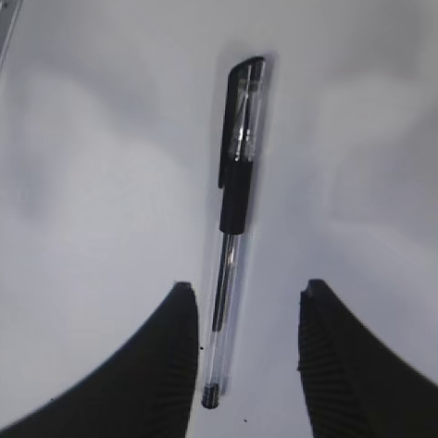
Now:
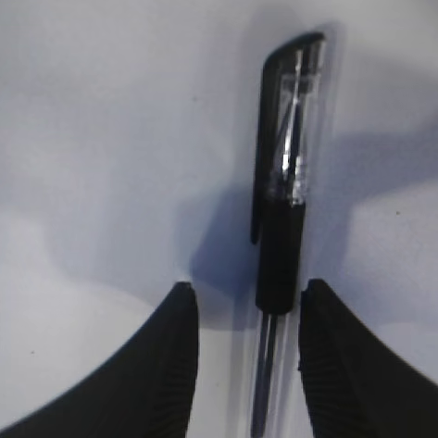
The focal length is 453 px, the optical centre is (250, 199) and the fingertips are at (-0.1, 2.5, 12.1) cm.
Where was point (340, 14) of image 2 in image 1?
[276, 47]
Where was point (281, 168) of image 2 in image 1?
[238, 137]
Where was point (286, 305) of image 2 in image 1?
[240, 228]
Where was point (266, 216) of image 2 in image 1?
[227, 169]
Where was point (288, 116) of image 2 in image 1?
[242, 105]
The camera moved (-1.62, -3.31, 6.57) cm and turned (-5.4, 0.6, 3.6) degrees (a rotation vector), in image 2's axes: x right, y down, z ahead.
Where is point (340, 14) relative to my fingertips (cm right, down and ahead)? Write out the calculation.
Match in image 1: (276, 47)
Lens distortion: small
Corrected for the turn = (276, 47) rotated by (5.4, -0.6, -3.6) degrees = (261, -3)
Shift in x = 261 - 340 = -79 px
Pixels from centre = 261 - 250 = 11 px
Depth = (focal length × move right - pixels from centre × move ahead) / shift = (453 × (-1.62) - 11 × 6.57) / (-79) = (-733.86 - 72.27) / (-79) = -806.13 / (-79) = 10.2 cm
Right of the camera = (x - centre x) × depth / focal length = (340 - 250) × 10.2 / 453 = 2.0 cm
Down from the camera = (y - centre y) × depth / focal length = (14 - 199) × 10.2 / 453 = -4.2 cm
Offset = (right, down, depth) - fingertips = (2.0, -4.2, 10.2) - (-0.1, 2.5, 12.1) = (2.1, -6.7, -1.9) cm
Between the fingers? no
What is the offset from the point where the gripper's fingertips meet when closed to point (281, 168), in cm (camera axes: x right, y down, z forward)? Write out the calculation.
Match in image 1: (238, 137)
Lens distortion: small
Corrected for the turn = (238, 137) rotated by (5.4, -0.6, -3.6) degrees = (228, 94)
Shift in y = 94 - 168 = -74 px
Pixels from centre = 94 - 199 = -105 px
Depth = (focal length × move down - pixels from centre × move ahead) / shift = (453 × (-3.31) - (-105) × 6.57) / (-74) = (-1499.43 - (-689.85)) / (-74) = -809.58 / (-74) = 10.9 cm
Right of the camera = (x - centre x) × depth / focal length = (281 - 250) × 10.9 / 453 = 0.7 cm
Down from the camera = (y - centre y) × depth / focal length = (168 - 199) × 10.9 / 453 = -0.7 cm
Offset = (right, down, depth) - fingertips = (0.7, -0.7, 10.9) - (-0.1, 2.5, 12.1) = (0.8, -3.2, -1.2) cm
Between the fingers? no
